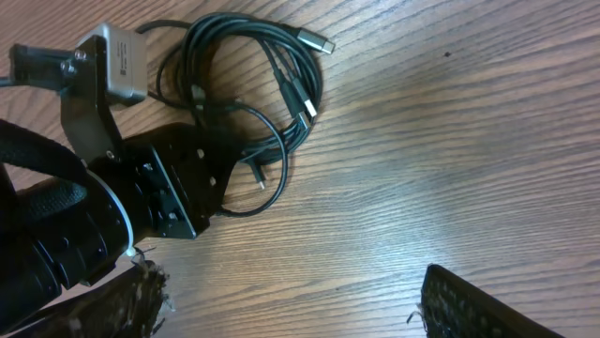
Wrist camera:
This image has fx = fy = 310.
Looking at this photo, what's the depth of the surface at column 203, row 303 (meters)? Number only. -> 0.381
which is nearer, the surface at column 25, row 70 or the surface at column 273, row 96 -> surface at column 25, row 70
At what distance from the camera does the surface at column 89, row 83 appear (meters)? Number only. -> 0.166
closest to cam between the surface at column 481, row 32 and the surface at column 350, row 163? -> surface at column 481, row 32
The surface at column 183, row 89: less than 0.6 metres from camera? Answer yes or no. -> Yes
